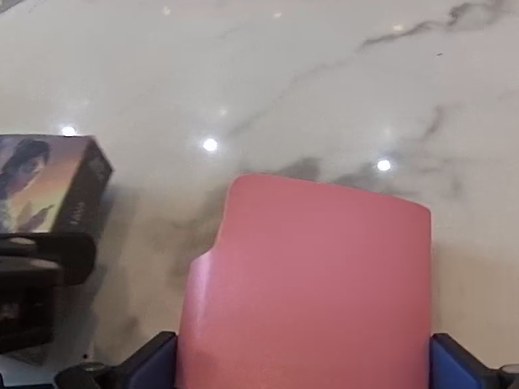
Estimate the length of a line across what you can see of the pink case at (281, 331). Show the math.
True size ≈ 6.9 cm
Edges: (178, 331), (431, 332)
Apparent size = √((431 − 178)² + (332 − 331)²) = 253 px
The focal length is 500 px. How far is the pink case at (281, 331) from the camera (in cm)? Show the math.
Distance from the camera = focal length × true size ÷ apparent size = 500 × 6.9 ÷ 253 = 13.6 cm
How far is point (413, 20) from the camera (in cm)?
25.6
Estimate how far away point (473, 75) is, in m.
0.233
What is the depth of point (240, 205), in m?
0.141
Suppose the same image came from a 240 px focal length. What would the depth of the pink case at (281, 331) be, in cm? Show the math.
Distance from the camera = focal length × true size ÷ apparent size = 240 × 6.9 ÷ 253 = 6.5 cm
